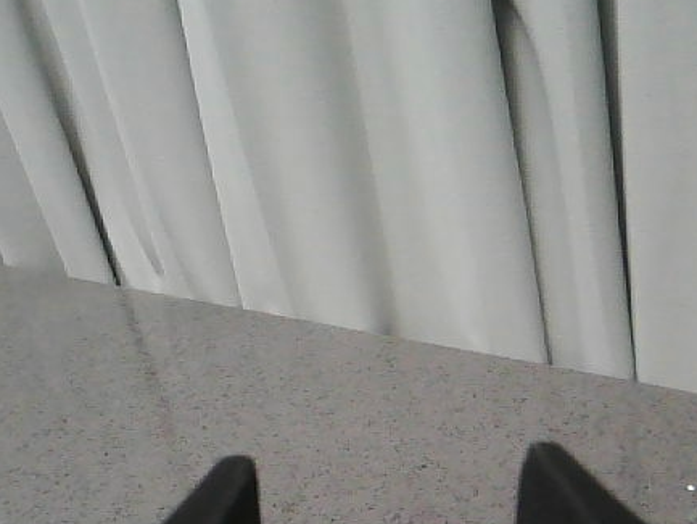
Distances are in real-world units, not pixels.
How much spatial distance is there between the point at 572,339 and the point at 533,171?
144 mm

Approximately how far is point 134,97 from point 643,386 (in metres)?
0.568

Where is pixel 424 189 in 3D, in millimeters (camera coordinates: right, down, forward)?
(66, -63, 686)

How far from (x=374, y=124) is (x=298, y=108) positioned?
0.069m

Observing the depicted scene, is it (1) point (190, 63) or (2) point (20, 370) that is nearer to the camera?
(1) point (190, 63)

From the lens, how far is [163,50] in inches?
31.22

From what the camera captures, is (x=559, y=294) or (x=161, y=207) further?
(x=161, y=207)

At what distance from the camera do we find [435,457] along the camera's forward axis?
57.3cm

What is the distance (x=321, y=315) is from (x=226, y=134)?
0.665 ft

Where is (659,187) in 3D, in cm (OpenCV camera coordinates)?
(21.6, -5.1, 54.2)

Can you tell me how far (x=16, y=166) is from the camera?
41.93 inches

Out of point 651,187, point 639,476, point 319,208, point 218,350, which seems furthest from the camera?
point 218,350

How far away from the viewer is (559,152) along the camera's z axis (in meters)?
0.583

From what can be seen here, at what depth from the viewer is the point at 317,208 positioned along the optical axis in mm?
751

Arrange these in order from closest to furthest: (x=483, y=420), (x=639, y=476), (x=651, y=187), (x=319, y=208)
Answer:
(x=639, y=476) < (x=651, y=187) < (x=483, y=420) < (x=319, y=208)

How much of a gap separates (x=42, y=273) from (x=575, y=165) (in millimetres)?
813

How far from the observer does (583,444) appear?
554mm

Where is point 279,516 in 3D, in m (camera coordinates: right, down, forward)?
(-0.048, 0.176, 0.544)

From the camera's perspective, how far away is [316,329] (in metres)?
0.806

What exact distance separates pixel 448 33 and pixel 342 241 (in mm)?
234

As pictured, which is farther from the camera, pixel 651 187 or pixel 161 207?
pixel 161 207

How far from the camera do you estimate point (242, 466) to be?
108mm

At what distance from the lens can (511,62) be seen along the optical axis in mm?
599
